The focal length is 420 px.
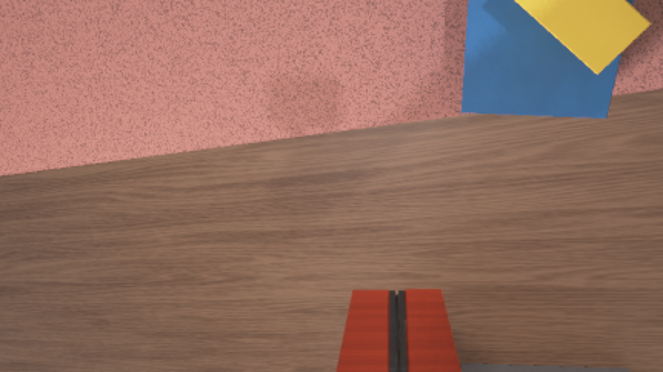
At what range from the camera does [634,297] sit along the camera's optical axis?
1190 mm

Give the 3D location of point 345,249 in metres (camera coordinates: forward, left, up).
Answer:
(1.461, -0.051, -0.221)

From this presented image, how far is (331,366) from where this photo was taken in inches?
69.42

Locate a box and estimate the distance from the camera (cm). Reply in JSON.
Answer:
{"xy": [520, 46], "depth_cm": 30.9}

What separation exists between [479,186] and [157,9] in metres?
0.968

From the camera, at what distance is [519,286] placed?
1.304m

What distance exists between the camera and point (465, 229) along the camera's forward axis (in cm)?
127.6

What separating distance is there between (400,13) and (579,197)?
979 mm

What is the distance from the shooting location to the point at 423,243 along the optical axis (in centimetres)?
134.8

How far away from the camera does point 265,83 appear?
468 millimetres

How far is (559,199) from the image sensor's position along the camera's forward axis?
1135mm

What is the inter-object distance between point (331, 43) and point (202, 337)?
179.9 cm

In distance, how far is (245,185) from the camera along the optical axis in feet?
4.822

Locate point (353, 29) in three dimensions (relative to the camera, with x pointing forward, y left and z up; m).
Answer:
(0.412, -0.022, 0.150)
